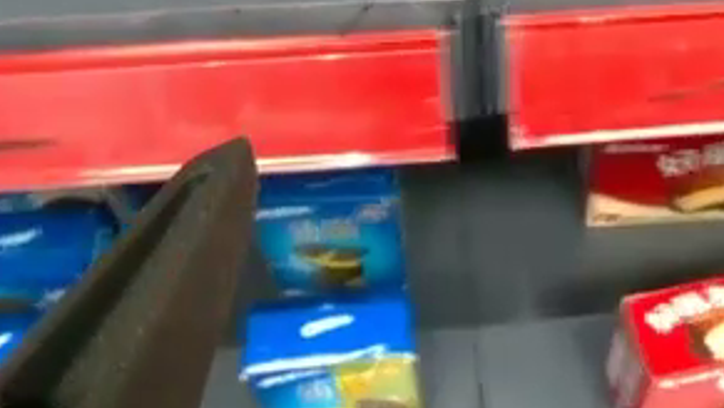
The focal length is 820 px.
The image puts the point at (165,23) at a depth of 24.5 cm.
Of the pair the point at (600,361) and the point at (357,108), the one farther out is the point at (600,361).
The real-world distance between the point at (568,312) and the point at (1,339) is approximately 38.9 cm.
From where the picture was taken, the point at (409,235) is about 67.0 cm away.
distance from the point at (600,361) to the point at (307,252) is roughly 23.0 cm
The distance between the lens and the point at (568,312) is 61.4 cm.
